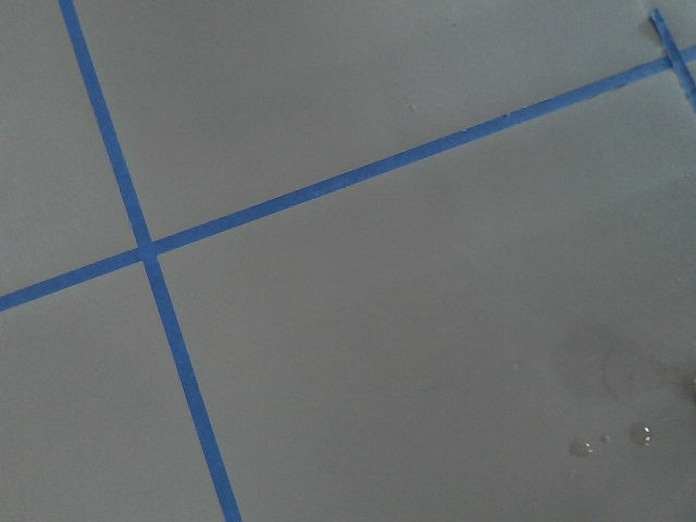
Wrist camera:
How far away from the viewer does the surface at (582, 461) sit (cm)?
32.9
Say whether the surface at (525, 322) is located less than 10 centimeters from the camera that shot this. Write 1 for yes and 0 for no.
0
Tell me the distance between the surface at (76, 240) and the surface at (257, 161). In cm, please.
13.4
